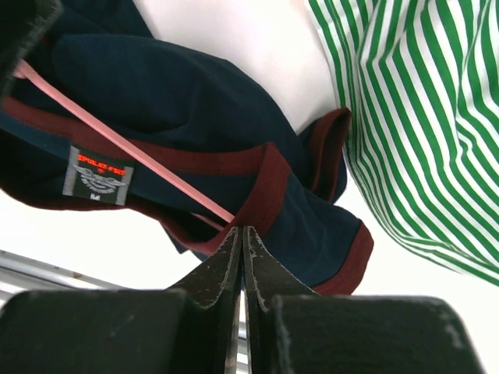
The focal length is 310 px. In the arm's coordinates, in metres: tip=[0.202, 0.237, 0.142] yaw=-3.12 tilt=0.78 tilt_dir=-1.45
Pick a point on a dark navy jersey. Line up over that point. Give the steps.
Dark navy jersey: pixel (177, 100)
Where the gripper would land: (256, 197)
Offset right in the picture ≈ -0.049 m
Offset up in the picture ≈ 0.073 m
Picture right, in the arm's axes = (cos(yaw), sin(yaw)) = (cos(-3.12), sin(-3.12)) = (-1.000, -0.022)
Picture up, in the arm's axes = (-sin(yaw), cos(yaw)) = (0.022, -1.000)
Move = offset right × picture right + offset up × picture up = -0.049 × (-1.000, -0.022) + 0.073 × (0.022, -1.000) = (0.051, -0.072) m
Goal = tip + move = (0.202, 0.237) + (0.051, -0.072) = (0.253, 0.165) m
Length of the move = √(0.051² + (-0.072)²) = 0.088 m
Already lined up (within 0.02 m)? 0.088 ≥ 0.02, so no
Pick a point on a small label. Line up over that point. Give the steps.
Small label: pixel (97, 177)
Where the gripper would land: (256, 197)
Offset right in the picture ≈ -0.101 m
Offset up in the picture ≈ 0.022 m
Picture right, in the arm's axes = (cos(yaw), sin(yaw)) = (cos(-3.12), sin(-3.12)) = (-1.000, -0.022)
Picture up, in the arm's axes = (-sin(yaw), cos(yaw)) = (0.022, -1.000)
Move = offset right × picture right + offset up × picture up = -0.101 × (-1.000, -0.022) + 0.022 × (0.022, -1.000) = (0.101, -0.020) m
Goal = tip + move = (0.202, 0.237) + (0.101, -0.020) = (0.303, 0.217) m
Length of the move = √(0.101² + (-0.020)²) = 0.103 m
Already lined up (within 0.02 m)? 0.103 ≥ 0.02, so no
